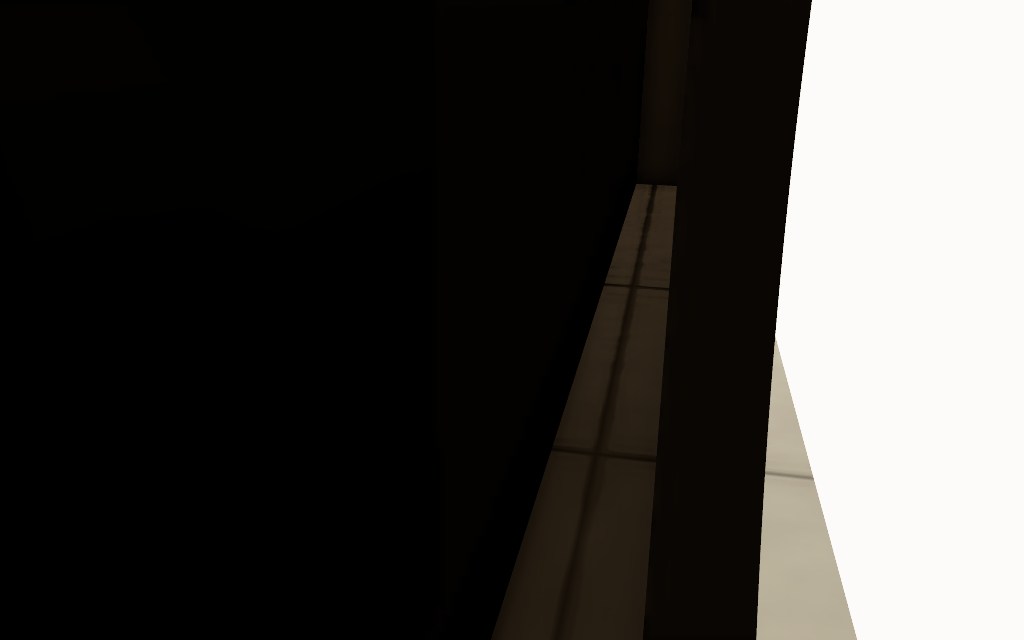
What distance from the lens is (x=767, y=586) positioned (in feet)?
1.42

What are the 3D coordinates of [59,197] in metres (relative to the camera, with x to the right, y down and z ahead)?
(-0.051, -0.014, 0.094)

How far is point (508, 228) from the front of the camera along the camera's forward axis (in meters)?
0.35

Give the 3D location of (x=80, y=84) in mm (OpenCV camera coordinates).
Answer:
(-49, -27, 96)

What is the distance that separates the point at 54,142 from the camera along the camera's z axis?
9.2 cm

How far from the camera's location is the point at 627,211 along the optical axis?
1261 mm

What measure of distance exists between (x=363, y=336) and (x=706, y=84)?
0.12 metres

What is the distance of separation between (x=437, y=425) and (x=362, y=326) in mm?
81

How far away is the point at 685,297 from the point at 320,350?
8.6cm

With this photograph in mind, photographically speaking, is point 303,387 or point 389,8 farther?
point 389,8

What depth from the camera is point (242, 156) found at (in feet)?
0.43

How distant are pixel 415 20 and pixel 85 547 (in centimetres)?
15.2

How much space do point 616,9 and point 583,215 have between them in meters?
0.25

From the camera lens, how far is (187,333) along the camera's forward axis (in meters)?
0.12

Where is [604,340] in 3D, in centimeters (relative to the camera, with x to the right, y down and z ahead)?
(8.4, 1.9, 75.9)

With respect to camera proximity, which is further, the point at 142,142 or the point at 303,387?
the point at 303,387

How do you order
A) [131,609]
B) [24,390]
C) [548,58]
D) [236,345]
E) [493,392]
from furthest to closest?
[548,58] → [493,392] → [236,345] → [131,609] → [24,390]

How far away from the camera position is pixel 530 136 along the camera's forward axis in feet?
1.27

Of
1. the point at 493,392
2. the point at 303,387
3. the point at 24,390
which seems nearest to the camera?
the point at 24,390

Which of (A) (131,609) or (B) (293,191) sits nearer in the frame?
(A) (131,609)

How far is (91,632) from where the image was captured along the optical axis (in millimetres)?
106

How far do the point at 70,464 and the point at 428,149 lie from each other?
149 mm

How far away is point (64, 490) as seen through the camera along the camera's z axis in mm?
99
